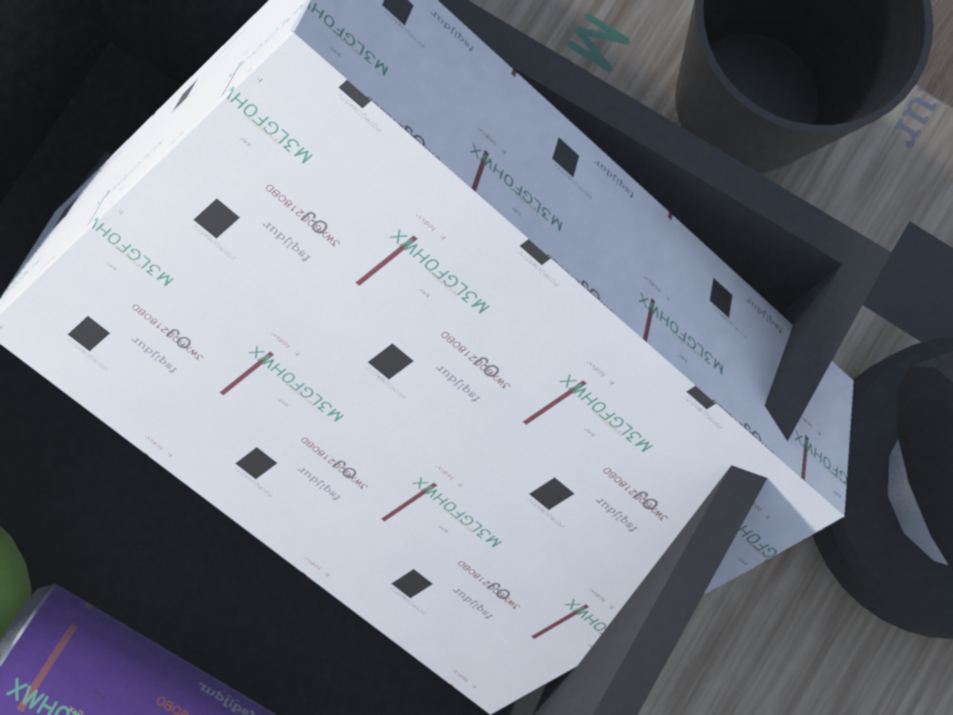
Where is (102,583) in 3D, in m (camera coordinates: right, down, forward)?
(-0.146, 0.088, 0.739)

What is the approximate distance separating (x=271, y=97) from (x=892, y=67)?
0.32 metres

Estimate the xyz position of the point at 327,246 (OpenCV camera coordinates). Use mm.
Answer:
(-42, -31, 529)

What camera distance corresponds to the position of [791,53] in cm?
81.0

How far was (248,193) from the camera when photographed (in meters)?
0.52

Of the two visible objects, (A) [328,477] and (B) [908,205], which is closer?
(A) [328,477]

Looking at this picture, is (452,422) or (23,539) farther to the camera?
(23,539)

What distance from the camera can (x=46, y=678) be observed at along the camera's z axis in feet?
2.00

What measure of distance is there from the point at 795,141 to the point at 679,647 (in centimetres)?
20.7

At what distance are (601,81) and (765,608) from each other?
0.929ft

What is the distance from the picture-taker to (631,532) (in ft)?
1.89

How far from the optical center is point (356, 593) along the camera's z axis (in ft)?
2.03

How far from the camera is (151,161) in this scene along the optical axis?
527 mm

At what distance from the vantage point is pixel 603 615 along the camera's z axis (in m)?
0.60

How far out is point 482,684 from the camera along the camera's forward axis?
0.64 m

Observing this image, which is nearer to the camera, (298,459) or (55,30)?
(298,459)

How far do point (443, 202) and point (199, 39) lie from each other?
0.767 ft
